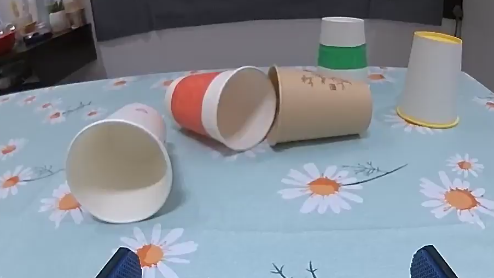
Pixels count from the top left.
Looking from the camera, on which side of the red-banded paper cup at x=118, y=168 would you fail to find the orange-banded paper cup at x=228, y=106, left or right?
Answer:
left
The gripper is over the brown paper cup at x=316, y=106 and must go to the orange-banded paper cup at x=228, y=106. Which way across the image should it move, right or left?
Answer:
left
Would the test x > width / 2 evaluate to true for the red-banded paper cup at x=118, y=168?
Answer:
no
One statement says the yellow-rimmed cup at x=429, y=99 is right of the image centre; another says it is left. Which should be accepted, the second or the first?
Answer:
the first
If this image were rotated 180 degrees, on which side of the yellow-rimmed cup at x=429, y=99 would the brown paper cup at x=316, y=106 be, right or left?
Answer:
right
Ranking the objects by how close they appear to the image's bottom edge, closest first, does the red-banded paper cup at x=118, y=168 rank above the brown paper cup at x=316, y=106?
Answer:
yes
